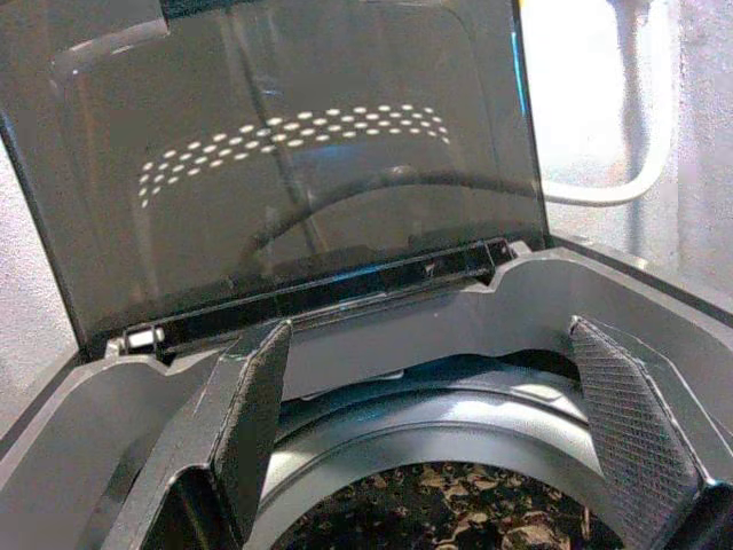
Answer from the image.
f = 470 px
The camera is separated from point (12,287) by 52 cm.
Between point (353,439) and point (315,88), the one lying at greater depth is point (353,439).
The range from the camera to point (15,371) is 53 cm.
Of point (502,242) and point (616,259), the one farther from the camera is point (502,242).
